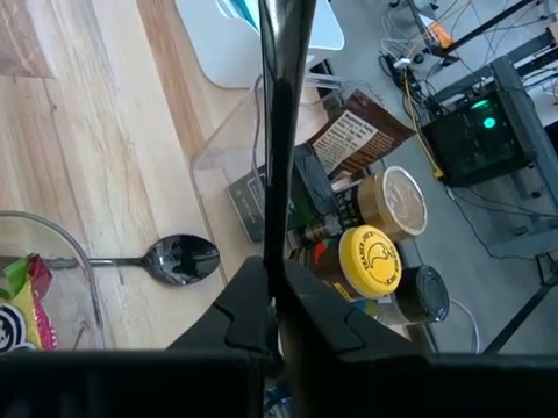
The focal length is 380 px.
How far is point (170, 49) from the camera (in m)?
0.361
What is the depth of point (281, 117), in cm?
7.9
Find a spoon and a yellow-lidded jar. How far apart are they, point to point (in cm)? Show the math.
Spoon: at (180, 260), depth ≈ 27.7 cm
Yellow-lidded jar: at (352, 260), depth ≈ 24.8 cm
Gap across the image ≈ 11.7 cm
Depth gap = 27.7 − 24.8 = 2.9 cm
Total distance = √(gap across the image² + depth gap²) = √(11.7² + 2.9²) = 12.1 cm
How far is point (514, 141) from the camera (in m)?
2.240
